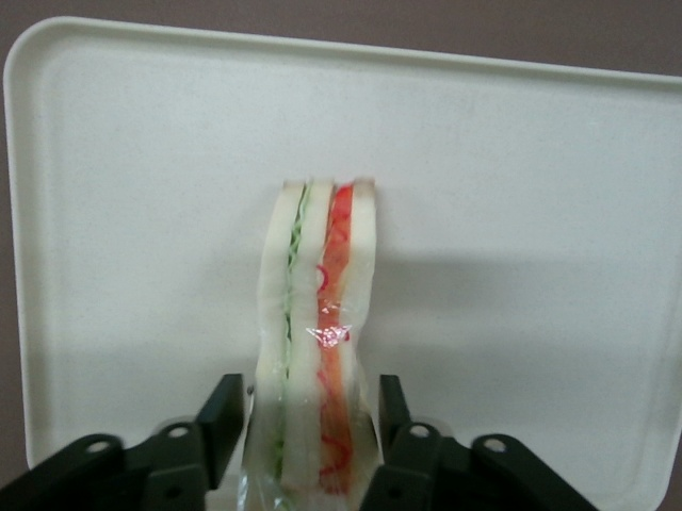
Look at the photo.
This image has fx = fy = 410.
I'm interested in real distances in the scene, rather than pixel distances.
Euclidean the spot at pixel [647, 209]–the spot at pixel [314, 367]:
20.9 centimetres
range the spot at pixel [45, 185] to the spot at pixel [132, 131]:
5.5 centimetres
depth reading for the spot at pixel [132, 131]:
21.4 centimetres
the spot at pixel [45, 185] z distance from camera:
21.6 centimetres
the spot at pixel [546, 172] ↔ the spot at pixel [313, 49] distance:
14.0 centimetres
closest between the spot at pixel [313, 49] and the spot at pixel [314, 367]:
The spot at pixel [314, 367]
